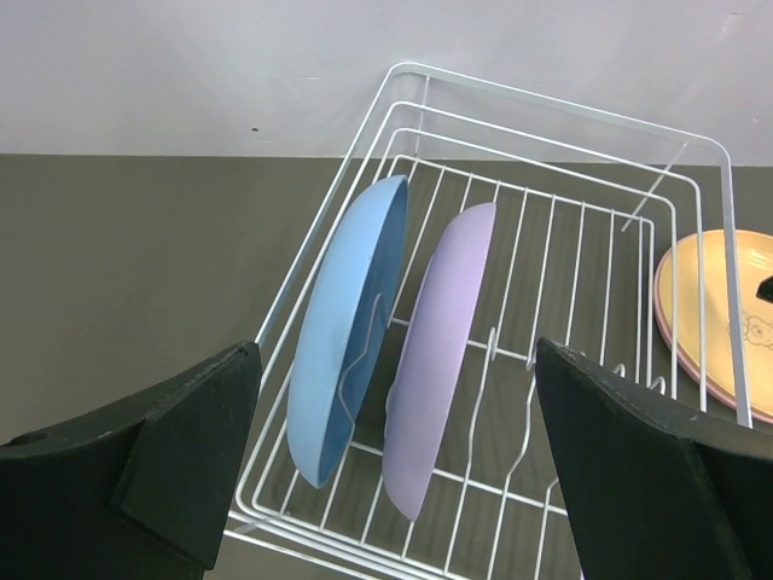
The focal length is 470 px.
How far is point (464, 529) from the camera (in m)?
0.344
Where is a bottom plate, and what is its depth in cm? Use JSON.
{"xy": [714, 320], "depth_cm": 43.9}
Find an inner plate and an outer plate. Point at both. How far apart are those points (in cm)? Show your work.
Inner plate: at (441, 352), depth ≈ 21.7 cm
Outer plate: at (343, 325), depth ≈ 21.4 cm
Difference across the image ≈ 4.6 cm
Depth difference = 21.7 − 21.4 = 0.3 cm
Distance = √(difference across the image² + depth difference²) = √(4.6² + 0.3²) = 4.6 cm
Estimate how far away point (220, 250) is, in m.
0.451
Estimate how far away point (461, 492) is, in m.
0.353
